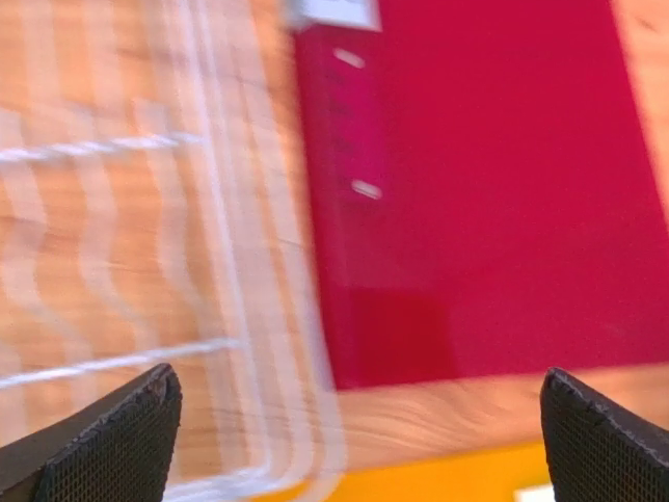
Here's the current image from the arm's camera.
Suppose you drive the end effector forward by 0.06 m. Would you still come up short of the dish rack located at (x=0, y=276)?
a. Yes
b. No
a. Yes
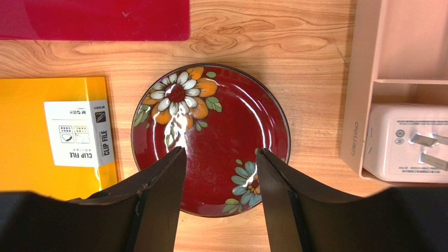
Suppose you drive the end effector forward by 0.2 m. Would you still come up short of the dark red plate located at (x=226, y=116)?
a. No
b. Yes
a. No
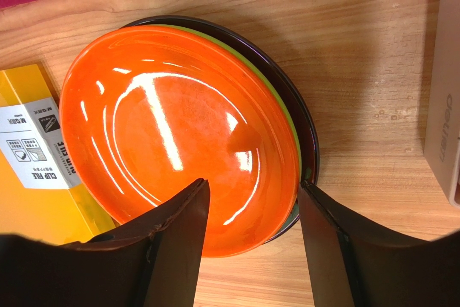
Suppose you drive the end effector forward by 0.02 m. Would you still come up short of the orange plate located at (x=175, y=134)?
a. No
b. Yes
b. Yes
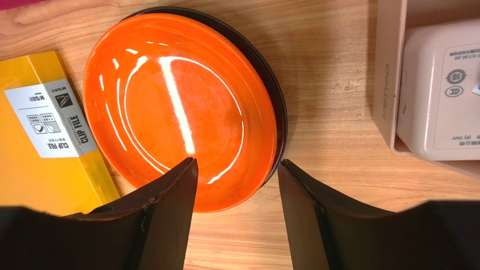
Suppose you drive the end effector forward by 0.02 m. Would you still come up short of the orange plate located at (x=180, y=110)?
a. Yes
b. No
a. Yes
